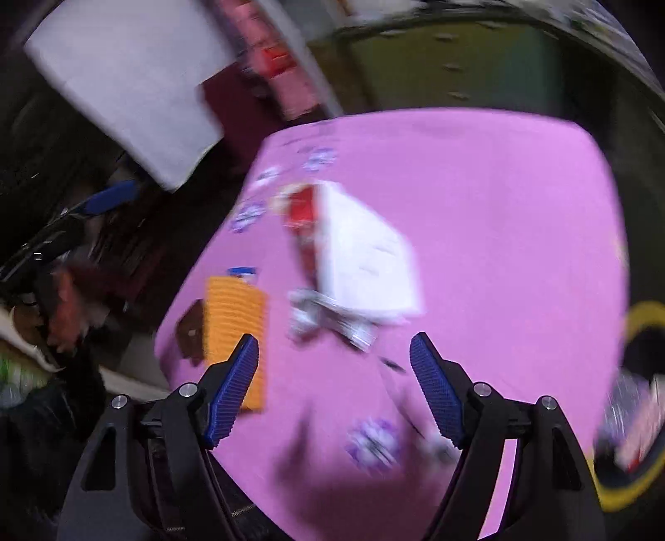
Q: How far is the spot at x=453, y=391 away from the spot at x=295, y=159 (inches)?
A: 17.4 inches.
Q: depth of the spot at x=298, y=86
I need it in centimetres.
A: 105.0 centimetres.
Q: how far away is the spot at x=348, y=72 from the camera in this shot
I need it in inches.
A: 51.0 inches.
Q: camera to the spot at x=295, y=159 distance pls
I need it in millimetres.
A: 428 millimetres.
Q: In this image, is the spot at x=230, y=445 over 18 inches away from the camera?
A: No.
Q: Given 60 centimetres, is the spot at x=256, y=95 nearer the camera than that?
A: No.
